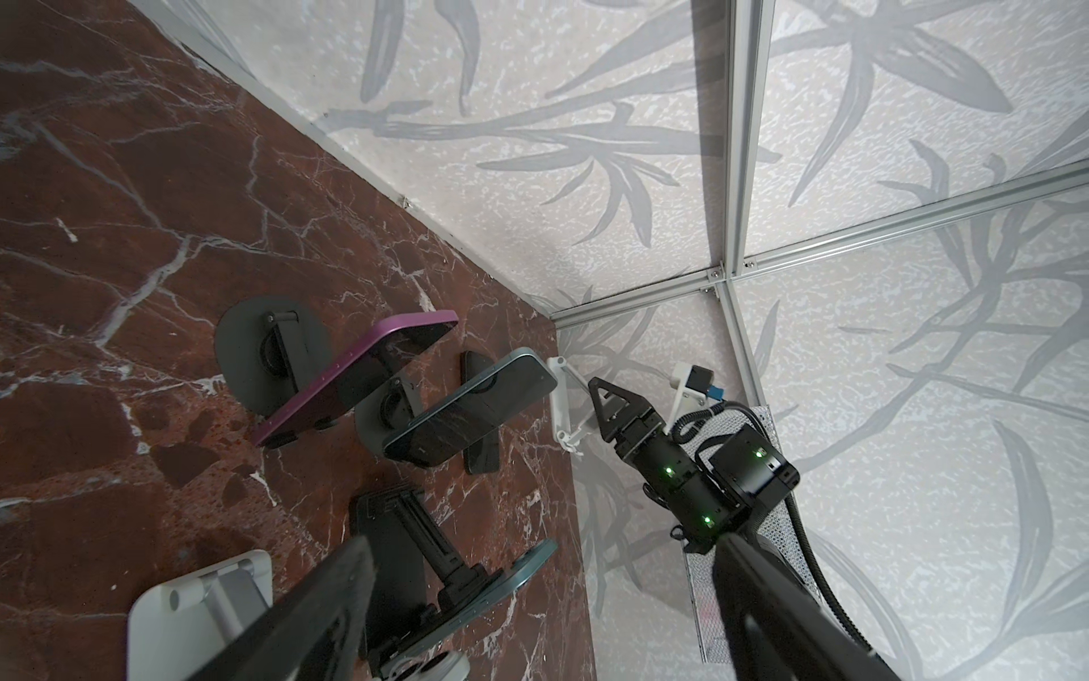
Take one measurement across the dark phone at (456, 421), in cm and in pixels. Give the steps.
Actual size ≈ 15.0 cm
Opposite edges: (399, 460), (544, 363)
Size in the image = sqrt((544 - 399)^2 + (460 - 363)^2) = 174 px
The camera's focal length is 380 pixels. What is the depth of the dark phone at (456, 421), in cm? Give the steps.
Depth = focal length * actual size / size in the image = 380 * 15.0 / 174 = 32.8 cm
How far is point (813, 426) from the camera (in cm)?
67.8
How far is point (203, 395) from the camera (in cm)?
23.7
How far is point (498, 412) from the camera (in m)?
0.335
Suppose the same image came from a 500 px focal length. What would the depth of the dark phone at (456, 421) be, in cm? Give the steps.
Depth = focal length * actual size / size in the image = 500 * 15.0 / 174 = 43.1 cm
